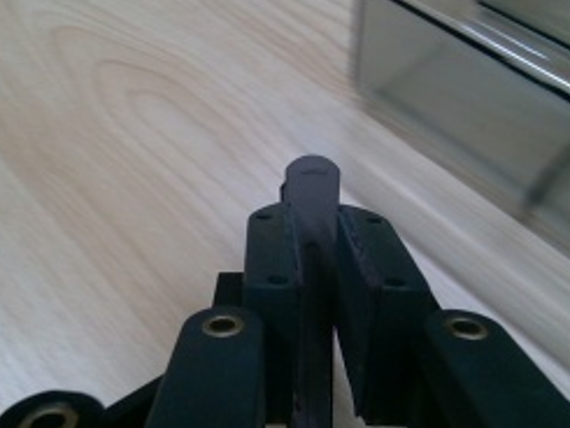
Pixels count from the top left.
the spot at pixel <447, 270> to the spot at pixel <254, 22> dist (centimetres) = 11.6
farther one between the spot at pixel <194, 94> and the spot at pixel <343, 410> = spot at pixel <194, 94>
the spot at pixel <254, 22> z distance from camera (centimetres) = 18.9
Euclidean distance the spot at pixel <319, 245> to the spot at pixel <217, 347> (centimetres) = 3.9
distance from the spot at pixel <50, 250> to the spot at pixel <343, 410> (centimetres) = 9.1
